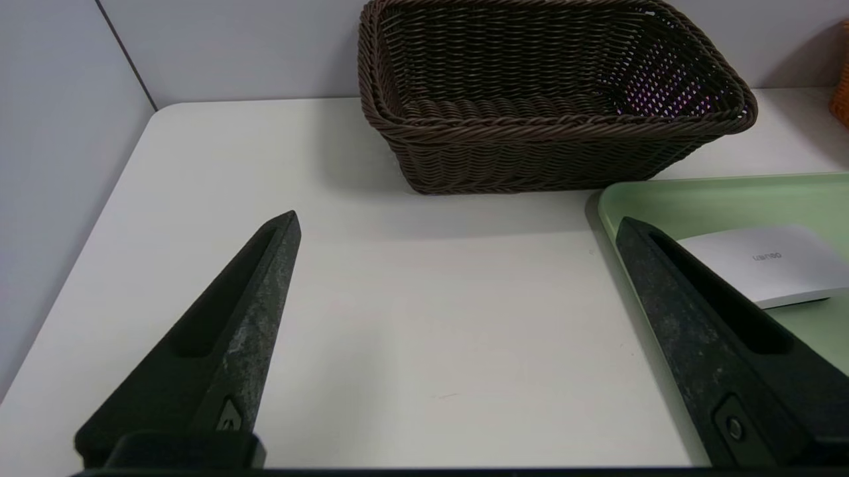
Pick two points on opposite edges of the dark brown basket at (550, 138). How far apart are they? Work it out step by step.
Actual span ≈ 29.4 cm
Edge pixels: (360, 97), (755, 97)
Apparent span = 755 − 360 = 395 px
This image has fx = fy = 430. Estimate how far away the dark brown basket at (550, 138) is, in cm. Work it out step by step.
Distance from the camera = focal length × actual span / apparent span = 430 × 29.4 / 395 = 32.0 cm
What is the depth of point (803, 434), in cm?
6.1
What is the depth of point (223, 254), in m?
0.340
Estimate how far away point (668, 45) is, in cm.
39.3
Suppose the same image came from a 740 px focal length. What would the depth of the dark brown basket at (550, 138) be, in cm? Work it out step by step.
Distance from the camera = focal length × actual span / apparent span = 740 × 29.4 / 395 = 55.1 cm
